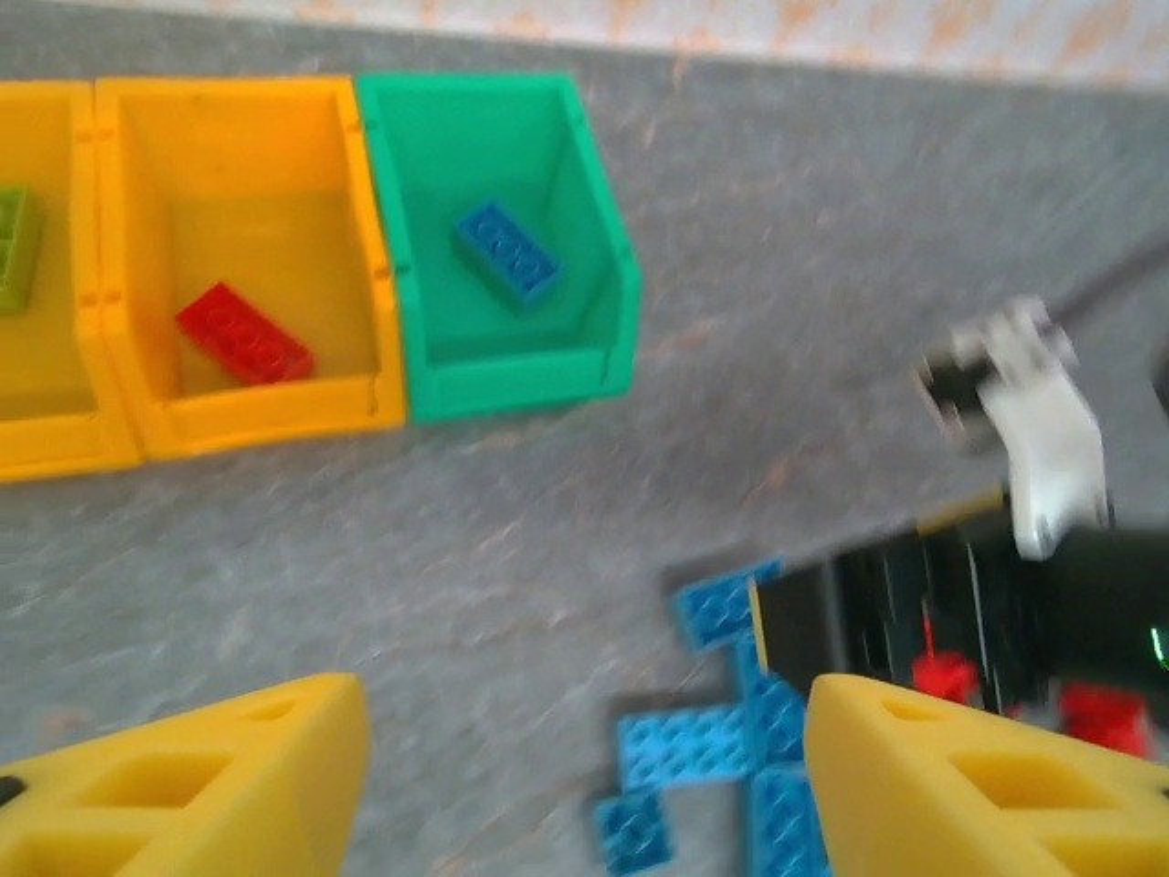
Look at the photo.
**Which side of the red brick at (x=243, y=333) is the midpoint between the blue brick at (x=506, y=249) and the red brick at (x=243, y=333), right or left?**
right

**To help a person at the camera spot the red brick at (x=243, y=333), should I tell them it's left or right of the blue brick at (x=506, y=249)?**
left

